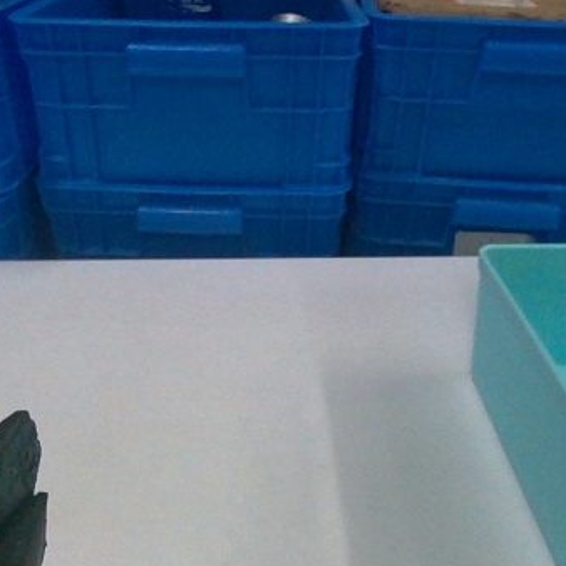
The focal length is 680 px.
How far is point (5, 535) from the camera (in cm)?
9.1
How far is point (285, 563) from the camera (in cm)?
36.2
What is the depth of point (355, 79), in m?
0.681
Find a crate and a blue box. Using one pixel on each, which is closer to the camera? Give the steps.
Crate: at (236, 99), depth ≈ 61.6 cm
Blue box: at (118, 218), depth ≈ 68.1 cm
Depths: 61.6 < 68.1
Closer: crate
